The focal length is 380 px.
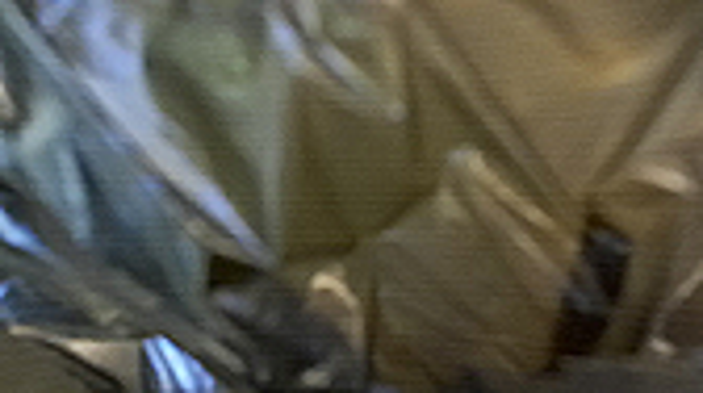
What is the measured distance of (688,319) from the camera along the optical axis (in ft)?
0.373

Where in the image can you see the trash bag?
(315,177)

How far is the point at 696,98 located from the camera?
10.8cm

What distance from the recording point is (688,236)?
0.107 metres

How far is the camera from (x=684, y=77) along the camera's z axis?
4.34 inches

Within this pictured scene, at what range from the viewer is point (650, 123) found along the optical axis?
10.4 centimetres

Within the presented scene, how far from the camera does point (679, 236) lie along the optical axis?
10.7cm
